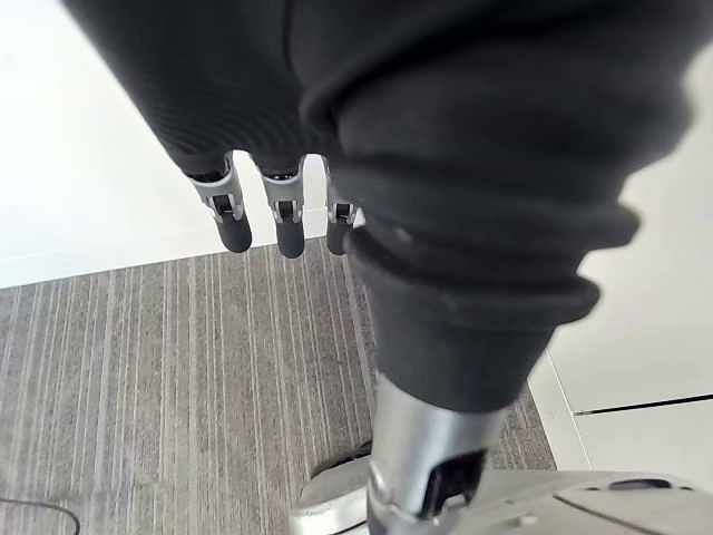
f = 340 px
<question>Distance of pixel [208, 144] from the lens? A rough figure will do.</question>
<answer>Judging by eye, pixel [208, 144] is 4 inches from the camera.</answer>
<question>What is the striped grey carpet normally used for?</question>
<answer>Covering the floor</answer>
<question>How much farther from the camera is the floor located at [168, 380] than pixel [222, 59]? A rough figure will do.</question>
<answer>Depth-wise, the floor located at [168, 380] exceeds pixel [222, 59] by 23 inches.</answer>
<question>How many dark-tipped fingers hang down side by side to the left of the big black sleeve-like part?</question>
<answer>There are three dark-tipped fingers there.</answer>
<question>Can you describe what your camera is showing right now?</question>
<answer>A large black, ribbed part of a robotic hand fills the upper part of the view, with jointed grey fingers with dark tips pointing down. Beneath it is a grey striped carpet that meets plain white surfaces. Some white, rounded parts are visible near the bottom right, and a thin dark cable lies at the lower left.</answer>
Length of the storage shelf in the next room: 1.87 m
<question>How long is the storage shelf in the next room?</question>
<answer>1.87 m</answer>
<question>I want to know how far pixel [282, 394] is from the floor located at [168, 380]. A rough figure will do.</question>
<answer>The Euclidean distance from pixel [282, 394] to the floor located at [168, 380] measures 9 inches.</answer>
